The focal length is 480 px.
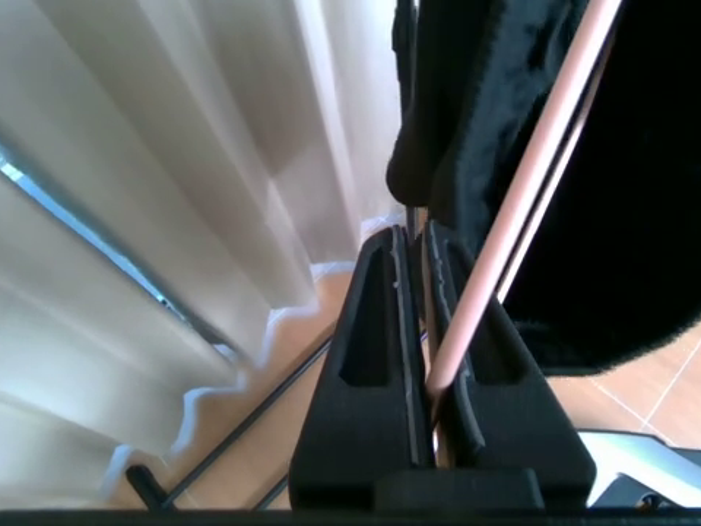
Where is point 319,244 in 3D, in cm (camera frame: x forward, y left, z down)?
(122.1, 7.7, -4.7)

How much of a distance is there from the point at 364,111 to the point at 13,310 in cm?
71.7

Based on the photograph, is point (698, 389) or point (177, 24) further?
point (698, 389)

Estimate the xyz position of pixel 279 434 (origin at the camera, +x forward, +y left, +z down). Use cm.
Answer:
(116.1, 16.9, 41.5)

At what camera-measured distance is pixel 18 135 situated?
0.547m

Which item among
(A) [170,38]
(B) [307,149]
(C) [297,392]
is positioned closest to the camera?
(A) [170,38]

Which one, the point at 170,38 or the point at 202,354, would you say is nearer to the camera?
the point at 170,38

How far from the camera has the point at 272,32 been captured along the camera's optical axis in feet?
2.283

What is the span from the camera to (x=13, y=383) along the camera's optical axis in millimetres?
741

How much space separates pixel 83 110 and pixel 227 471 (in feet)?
2.839

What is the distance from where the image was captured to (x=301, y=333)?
1282mm

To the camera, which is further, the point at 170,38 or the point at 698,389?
the point at 698,389

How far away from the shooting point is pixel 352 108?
39.47 inches

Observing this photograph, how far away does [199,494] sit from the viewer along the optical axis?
1124mm

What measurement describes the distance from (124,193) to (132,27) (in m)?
0.232

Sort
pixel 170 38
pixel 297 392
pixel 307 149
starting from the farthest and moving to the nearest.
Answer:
1. pixel 297 392
2. pixel 307 149
3. pixel 170 38

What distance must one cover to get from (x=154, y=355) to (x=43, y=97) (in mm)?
584

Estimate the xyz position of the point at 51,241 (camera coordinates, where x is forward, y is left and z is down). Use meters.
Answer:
(0.661, 0.400, -0.029)

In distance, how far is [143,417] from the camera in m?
1.061

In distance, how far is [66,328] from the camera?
831mm

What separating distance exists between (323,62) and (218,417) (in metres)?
0.883

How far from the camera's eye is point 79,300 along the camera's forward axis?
30.84 inches

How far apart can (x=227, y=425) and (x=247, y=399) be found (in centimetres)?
7.7
